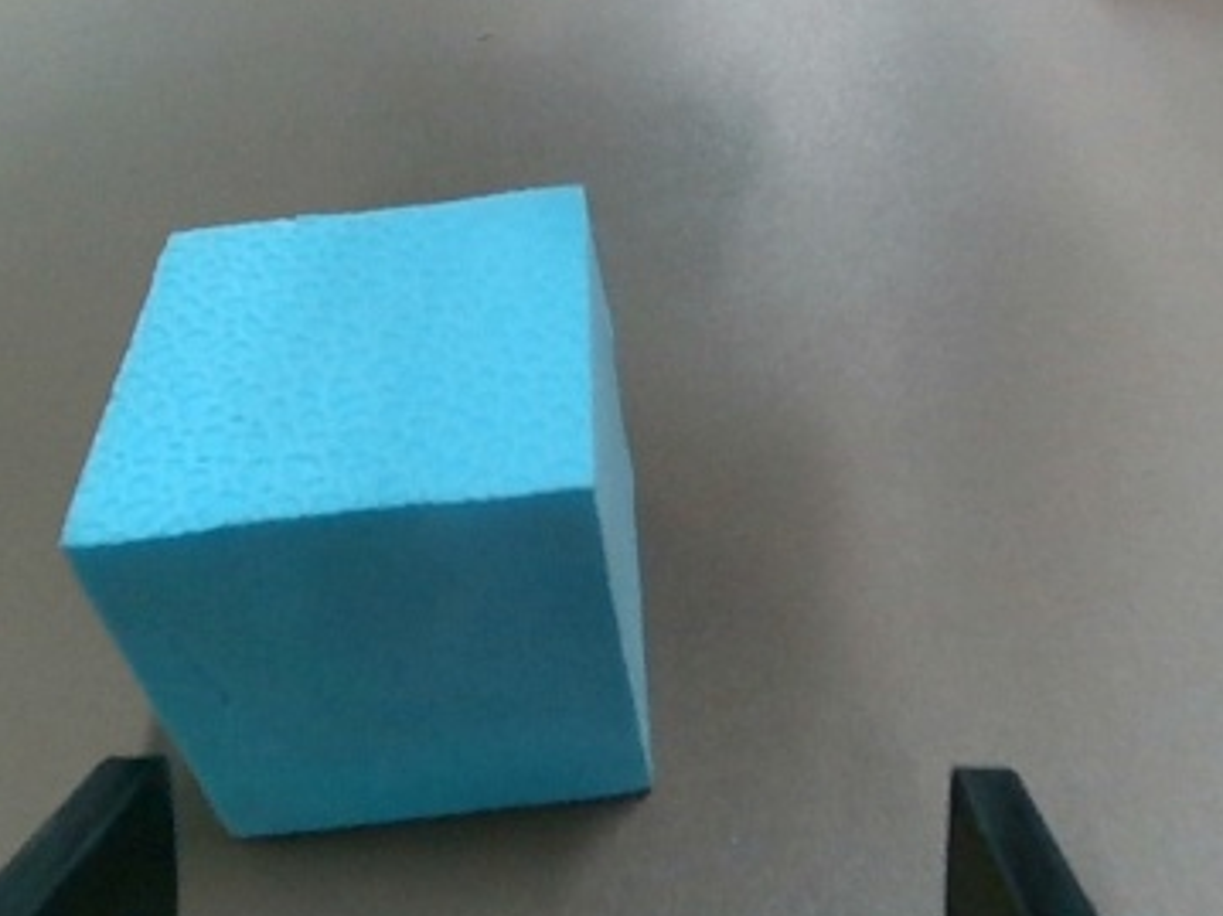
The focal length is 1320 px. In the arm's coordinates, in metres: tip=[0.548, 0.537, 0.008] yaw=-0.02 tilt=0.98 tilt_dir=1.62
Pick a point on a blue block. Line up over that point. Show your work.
Blue block: at (352, 532)
Where the gripper would land: (594, 874)
Error right in the image ≈ -0.019 m
Error up in the image ≈ 0.012 m
Image right, in the arm's axes = (cos(yaw), sin(yaw)) = (cos(-0.02), sin(-0.02)) = (1.000, -0.020)
Image up, in the arm's axes = (-sin(yaw), cos(yaw)) = (0.020, 1.000)
Move = error right · image right + error up · image up = -0.019 · (1.000, -0.020) + 0.012 · (0.020, 1.000) = (-0.019, 0.012) m
Goal = tip + move = (0.548, 0.537) + (-0.019, 0.012) = (0.529, 0.549) m
Length of the move = √((-0.019)² + 0.012²) = 0.022 m
Lined up already (within 0.02 m)? 0.022 ≥ 0.02, so no
